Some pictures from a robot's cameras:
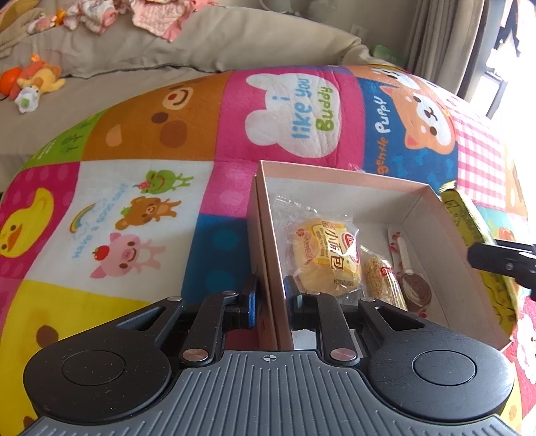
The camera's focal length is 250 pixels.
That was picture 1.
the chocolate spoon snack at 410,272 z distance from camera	21 cm
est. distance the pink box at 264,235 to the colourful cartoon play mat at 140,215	15 cm
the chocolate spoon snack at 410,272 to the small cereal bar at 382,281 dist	5 cm
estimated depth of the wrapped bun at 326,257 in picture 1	17 cm
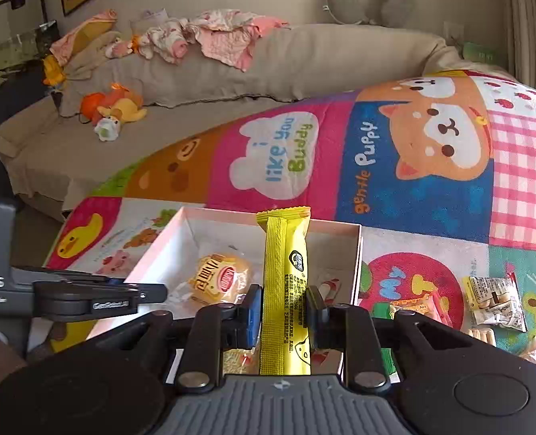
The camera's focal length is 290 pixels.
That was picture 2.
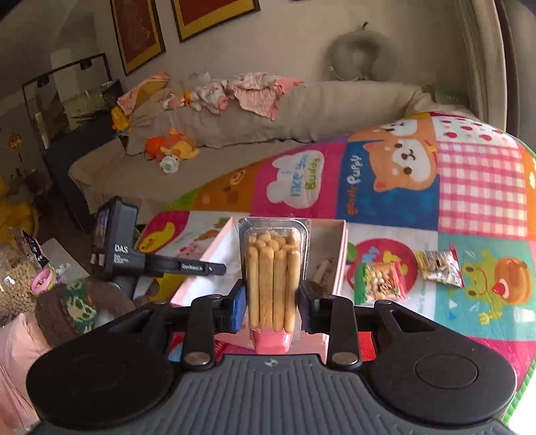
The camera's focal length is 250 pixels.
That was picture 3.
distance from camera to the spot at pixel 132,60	169 cm
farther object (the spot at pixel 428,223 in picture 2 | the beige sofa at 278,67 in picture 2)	the beige sofa at 278,67 in picture 2
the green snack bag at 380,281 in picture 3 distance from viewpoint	32 cm
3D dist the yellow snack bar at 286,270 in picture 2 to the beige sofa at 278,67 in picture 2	102 cm
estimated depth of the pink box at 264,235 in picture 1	15 cm
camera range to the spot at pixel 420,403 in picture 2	4 cm
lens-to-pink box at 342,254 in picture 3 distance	30 cm
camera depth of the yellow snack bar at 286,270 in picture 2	13 cm
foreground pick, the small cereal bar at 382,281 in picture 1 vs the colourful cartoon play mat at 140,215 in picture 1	the small cereal bar
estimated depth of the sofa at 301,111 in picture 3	108 cm
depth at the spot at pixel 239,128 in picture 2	46 cm
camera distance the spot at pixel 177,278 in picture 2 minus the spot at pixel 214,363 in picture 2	25 cm
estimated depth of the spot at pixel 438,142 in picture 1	34 cm
